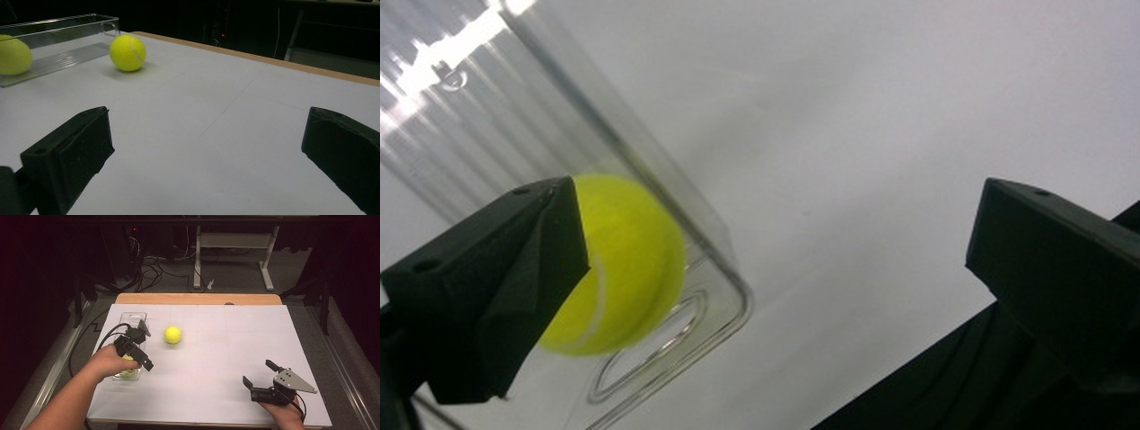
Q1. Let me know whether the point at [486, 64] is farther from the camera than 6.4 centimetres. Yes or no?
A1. Yes.

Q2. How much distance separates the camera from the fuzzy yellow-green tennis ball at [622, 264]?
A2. 12.0 centimetres.

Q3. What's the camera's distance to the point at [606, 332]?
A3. 12.5 centimetres.

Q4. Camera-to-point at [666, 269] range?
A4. 13.1 centimetres.

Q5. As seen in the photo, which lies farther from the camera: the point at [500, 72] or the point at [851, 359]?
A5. The point at [851, 359].

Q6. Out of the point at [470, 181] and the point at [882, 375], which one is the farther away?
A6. The point at [882, 375].

